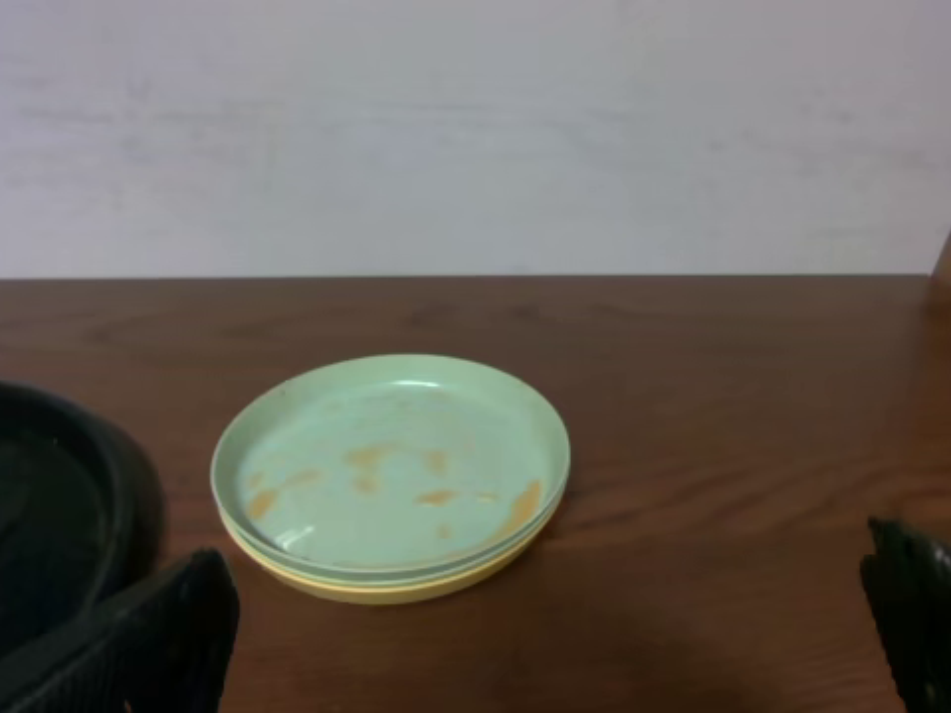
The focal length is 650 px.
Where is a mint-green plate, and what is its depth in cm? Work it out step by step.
Location: (391, 460)
Endpoints: (211, 479), (567, 479)
Apparent size = 567 - 211 = 356 px
True size ≈ 17.8 cm
Distance = focal length · true size / apparent size = 650 · 17.8 / 356 = 32.5 cm
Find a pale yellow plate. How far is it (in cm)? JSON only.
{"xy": [373, 595], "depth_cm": 27.9}
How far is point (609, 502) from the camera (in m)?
0.359
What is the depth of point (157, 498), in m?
0.339
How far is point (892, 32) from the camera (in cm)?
56.1
